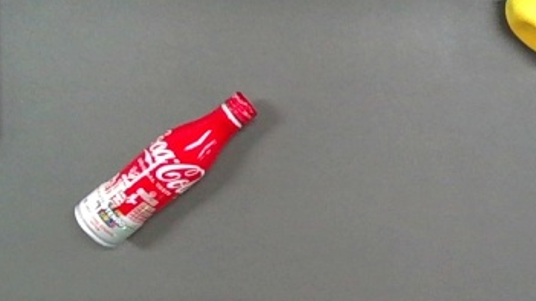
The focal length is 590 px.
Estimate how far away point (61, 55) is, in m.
0.561
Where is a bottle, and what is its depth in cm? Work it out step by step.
Location: (180, 156)
Edges: (87, 233), (249, 100)
Apparent span = √((249 − 87)² + (233 − 100)²) = 210 px
Actual span ≈ 19.4 cm
Distance = focal length × actual span / apparent span = 590 × 19.4 / 210 = 54.5 cm
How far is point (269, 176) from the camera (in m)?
0.578
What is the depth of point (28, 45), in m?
0.560
